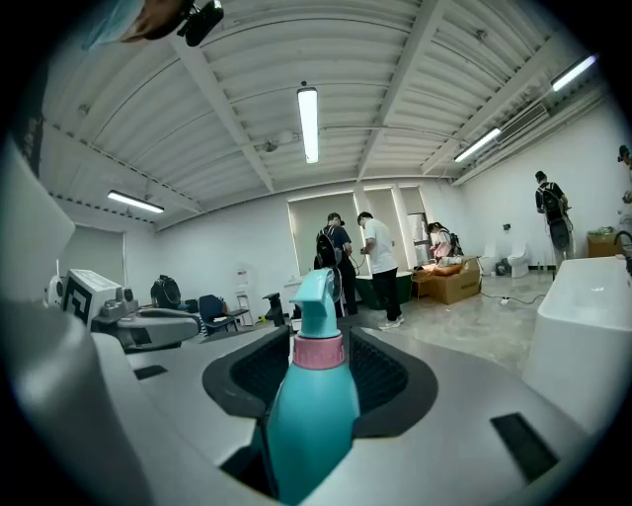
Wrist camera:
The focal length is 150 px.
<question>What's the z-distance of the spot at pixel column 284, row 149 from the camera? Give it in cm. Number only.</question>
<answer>219.9</answer>
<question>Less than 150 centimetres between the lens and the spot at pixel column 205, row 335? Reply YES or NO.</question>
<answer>NO</answer>
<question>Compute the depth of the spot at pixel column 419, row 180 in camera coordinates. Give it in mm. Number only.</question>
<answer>3468</answer>
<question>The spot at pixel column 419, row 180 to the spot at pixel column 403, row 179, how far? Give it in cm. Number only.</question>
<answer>54.0</answer>
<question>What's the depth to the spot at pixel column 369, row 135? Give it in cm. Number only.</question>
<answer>210.4</answer>
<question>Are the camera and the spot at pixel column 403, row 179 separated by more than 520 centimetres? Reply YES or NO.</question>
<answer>NO</answer>
